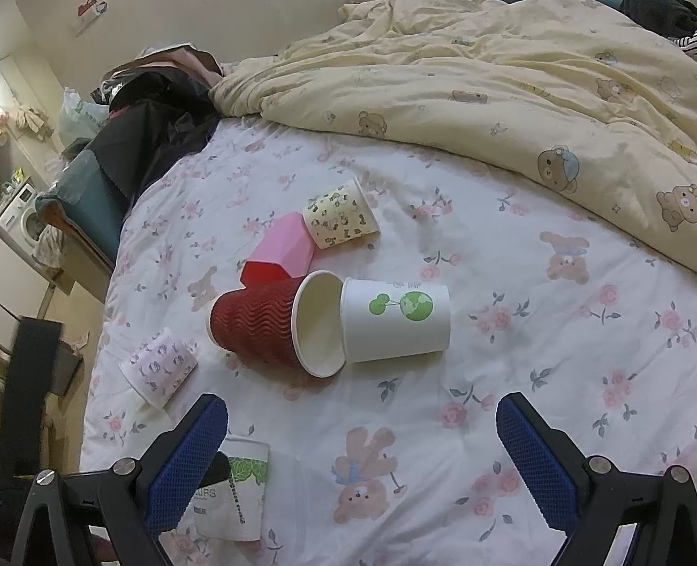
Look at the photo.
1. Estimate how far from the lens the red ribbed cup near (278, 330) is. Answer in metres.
About 0.240 m.
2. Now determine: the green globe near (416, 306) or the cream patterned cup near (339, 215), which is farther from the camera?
The cream patterned cup.
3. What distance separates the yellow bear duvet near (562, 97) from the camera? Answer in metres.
About 0.353 m.
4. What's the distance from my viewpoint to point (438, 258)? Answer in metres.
About 0.323 m.
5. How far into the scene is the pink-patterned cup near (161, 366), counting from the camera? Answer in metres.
About 0.282 m.
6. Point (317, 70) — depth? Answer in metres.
About 0.619 m.
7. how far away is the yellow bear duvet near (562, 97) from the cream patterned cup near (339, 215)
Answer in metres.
About 0.383 m.
